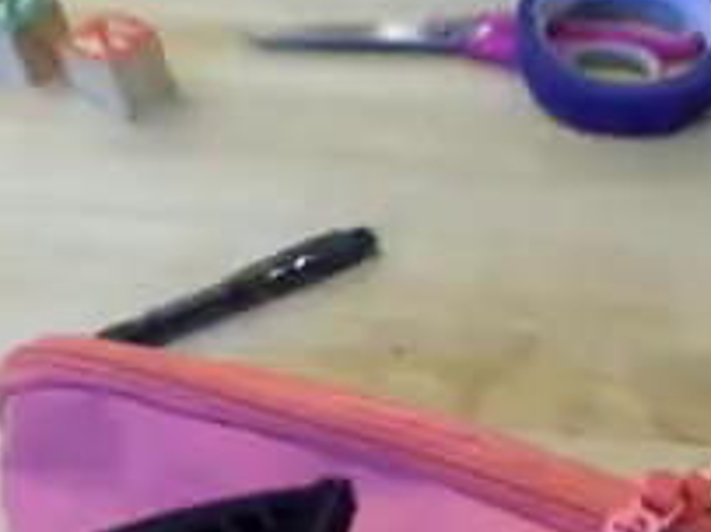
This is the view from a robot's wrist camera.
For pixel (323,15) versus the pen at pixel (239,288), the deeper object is pixel (323,15).
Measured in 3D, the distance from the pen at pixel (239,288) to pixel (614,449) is 0.156 m.
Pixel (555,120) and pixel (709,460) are 0.190 m apart.
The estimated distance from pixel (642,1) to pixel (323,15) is 0.150 m.
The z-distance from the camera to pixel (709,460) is 0.420 m.
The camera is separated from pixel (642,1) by 0.587 m.
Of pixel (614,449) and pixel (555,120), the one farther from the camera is pixel (555,120).
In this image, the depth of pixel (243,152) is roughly 0.569 m.
